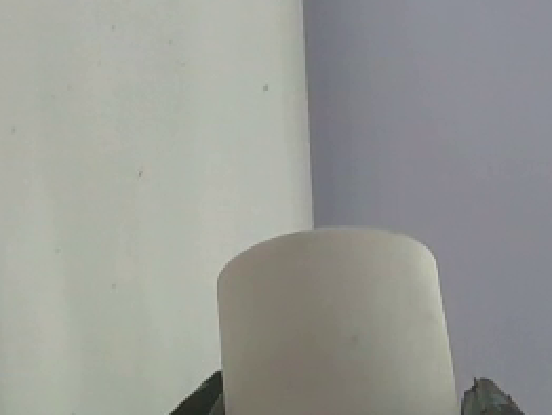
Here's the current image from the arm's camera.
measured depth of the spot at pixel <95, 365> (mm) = 470
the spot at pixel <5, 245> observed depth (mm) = 407
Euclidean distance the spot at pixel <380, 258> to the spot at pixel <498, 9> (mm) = 691
